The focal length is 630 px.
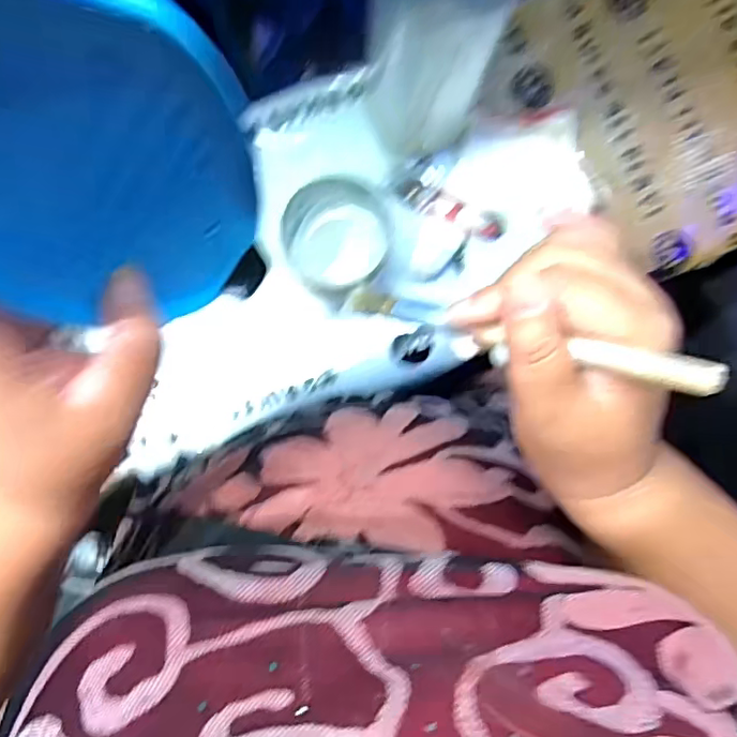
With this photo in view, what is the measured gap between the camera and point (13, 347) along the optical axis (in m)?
0.197

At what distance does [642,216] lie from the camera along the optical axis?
0.533 meters

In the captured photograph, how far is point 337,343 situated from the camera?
0.503 metres

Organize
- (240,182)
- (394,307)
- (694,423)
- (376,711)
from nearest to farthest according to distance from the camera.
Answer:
(376,711)
(240,182)
(394,307)
(694,423)

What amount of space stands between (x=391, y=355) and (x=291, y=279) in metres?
0.098

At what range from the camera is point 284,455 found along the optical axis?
1.159 ft

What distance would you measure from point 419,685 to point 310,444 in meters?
0.184

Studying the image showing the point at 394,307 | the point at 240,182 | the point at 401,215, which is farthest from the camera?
the point at 401,215

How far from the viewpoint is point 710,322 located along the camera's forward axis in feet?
2.308

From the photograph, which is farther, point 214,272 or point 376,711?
point 214,272

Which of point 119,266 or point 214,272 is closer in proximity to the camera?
point 119,266

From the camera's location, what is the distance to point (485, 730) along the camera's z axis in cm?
18.4

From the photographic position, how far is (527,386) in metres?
0.244

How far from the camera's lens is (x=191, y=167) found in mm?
218

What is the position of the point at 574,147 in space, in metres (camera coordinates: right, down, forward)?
(0.158, -0.168, 0.524)

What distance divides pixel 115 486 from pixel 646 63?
1.784 feet

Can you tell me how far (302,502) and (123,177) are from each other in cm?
18.0

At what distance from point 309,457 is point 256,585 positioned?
0.420ft

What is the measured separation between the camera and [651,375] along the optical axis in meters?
0.235

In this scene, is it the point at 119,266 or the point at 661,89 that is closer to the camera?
the point at 119,266

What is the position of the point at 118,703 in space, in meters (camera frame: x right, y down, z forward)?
(-0.081, 0.108, 0.185)

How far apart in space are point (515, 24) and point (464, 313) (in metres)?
0.391

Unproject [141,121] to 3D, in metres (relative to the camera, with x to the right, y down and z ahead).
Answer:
(-0.067, -0.072, 0.189)
